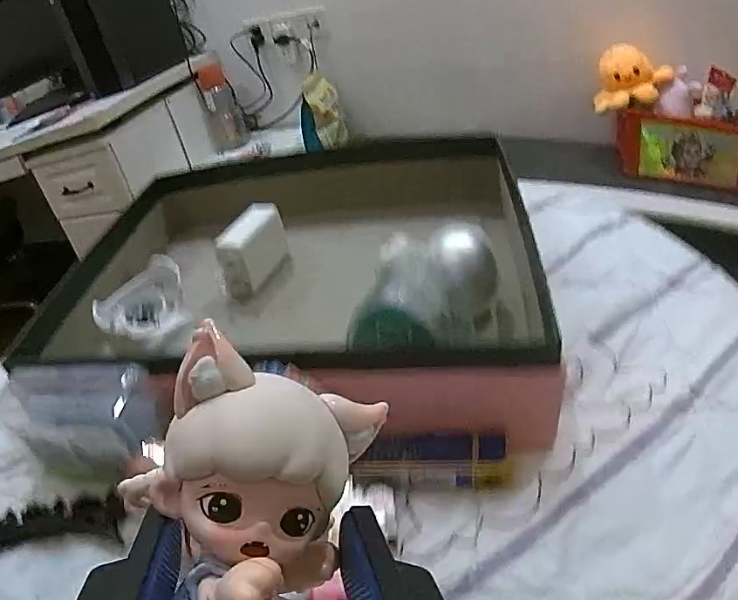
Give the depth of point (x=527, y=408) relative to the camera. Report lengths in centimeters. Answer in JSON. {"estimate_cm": 21.4}
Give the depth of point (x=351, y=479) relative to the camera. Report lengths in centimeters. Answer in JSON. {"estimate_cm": 21.2}
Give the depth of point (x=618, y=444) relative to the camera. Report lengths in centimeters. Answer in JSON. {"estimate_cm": 22.0}
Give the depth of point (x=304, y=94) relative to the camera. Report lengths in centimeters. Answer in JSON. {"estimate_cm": 130.6}
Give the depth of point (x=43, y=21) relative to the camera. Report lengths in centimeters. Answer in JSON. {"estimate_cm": 131.0}
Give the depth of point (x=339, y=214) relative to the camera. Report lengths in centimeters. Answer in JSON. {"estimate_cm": 42.0}
